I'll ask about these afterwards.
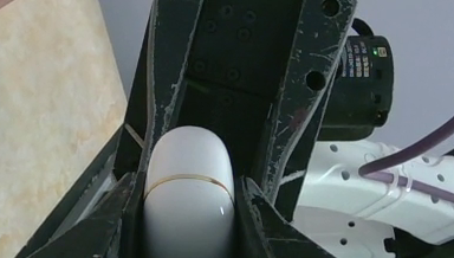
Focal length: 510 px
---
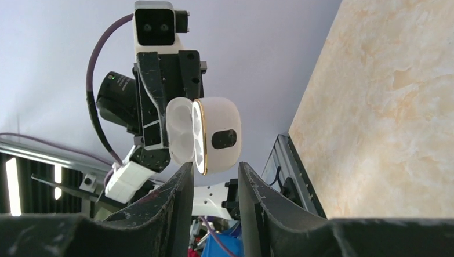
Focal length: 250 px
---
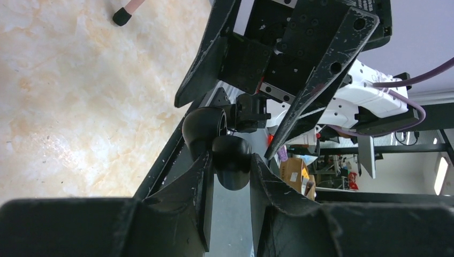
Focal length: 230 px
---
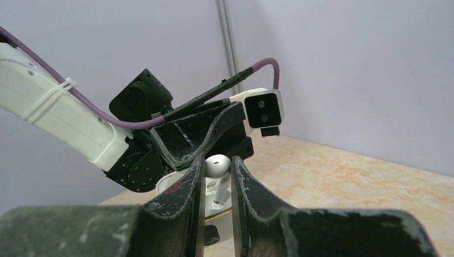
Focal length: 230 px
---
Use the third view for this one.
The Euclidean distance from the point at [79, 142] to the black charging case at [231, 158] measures 26.6 centimetres.
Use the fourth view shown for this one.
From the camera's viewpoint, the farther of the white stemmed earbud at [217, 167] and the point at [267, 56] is the point at [267, 56].
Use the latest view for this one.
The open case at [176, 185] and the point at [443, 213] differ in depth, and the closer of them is the open case at [176, 185].
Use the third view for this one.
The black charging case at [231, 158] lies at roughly 12.7 centimetres from the camera.
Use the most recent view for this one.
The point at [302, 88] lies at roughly 71.0 centimetres from the camera.
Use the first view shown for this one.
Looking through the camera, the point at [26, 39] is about 53.3 centimetres away.
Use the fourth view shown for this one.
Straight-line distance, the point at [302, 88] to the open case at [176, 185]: 68.0 centimetres.
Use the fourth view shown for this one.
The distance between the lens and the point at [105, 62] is 65.0 centimetres.
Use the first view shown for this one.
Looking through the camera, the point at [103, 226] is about 10.1 centimetres away.
